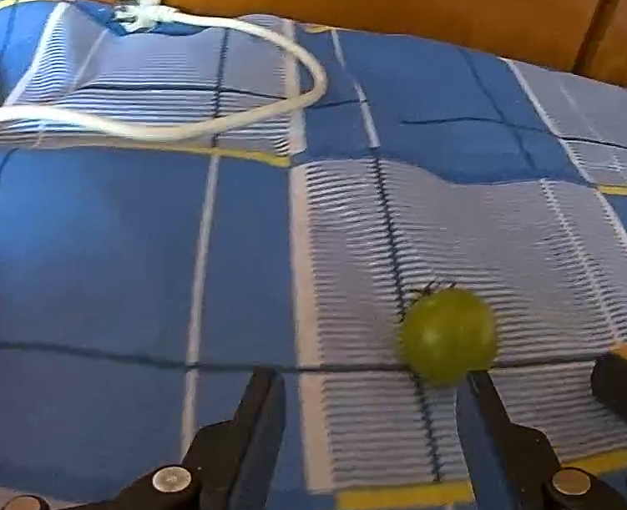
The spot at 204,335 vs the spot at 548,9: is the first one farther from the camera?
no

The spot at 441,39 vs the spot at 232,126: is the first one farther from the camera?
yes

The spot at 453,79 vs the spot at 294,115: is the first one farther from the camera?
yes

